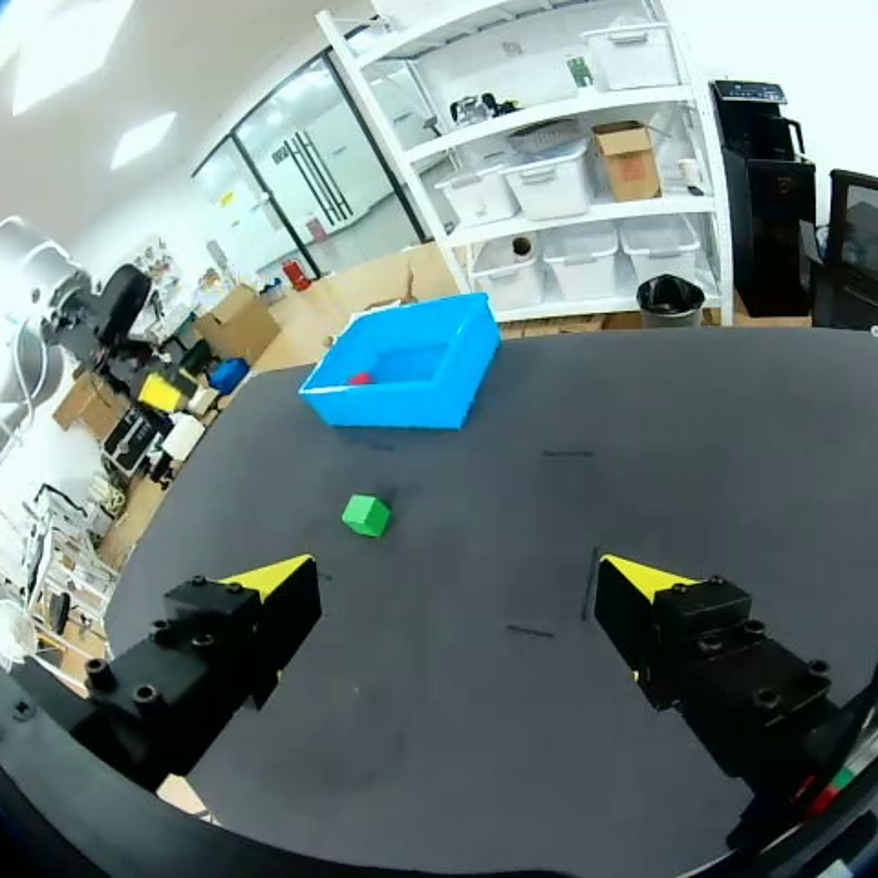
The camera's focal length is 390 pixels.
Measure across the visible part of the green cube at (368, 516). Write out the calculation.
Actual size ≈ 4.7 cm
Edges: (346, 505), (389, 526)
Apparent size = sqrt((389 - 346)^2 + (526 - 505)^2) = 48 px
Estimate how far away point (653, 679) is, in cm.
6.7
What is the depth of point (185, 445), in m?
2.099
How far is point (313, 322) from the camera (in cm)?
292.0
